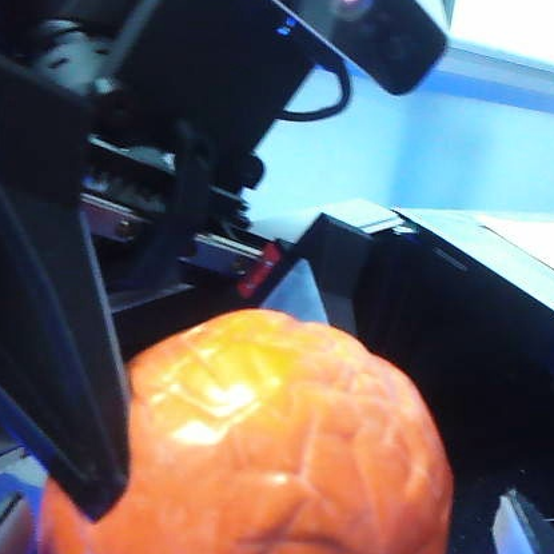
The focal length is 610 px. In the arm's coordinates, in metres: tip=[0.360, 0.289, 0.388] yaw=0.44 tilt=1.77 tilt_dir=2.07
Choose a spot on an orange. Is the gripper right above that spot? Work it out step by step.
Orange: at (248, 454)
Going straight down, the gripper lands at: (265, 501)
Gap right in the image: about -0.006 m
Gap up in the image: about -0.003 m
Image right, in the arm's axes = (cos(yaw), sin(yaw)) = (cos(0.44), sin(0.44)) = (0.905, 0.426)
Image up, in the arm's axes = (-sin(yaw), cos(yaw)) = (-0.426, 0.905)
Move = gap right * image right + gap up * image up = -0.006 * (0.905, 0.426) + (-0.003) * (-0.426, 0.905) = (-0.004, -0.005) m
New position = tip + move = (0.360, 0.289) + (-0.004, -0.005) = (0.356, 0.284) m
Length of the move = sqrt((-0.004)^2 + (-0.005)^2) = 0.006 m
Lined up (within 0.02 m)? 0.006 < 0.02, so yes
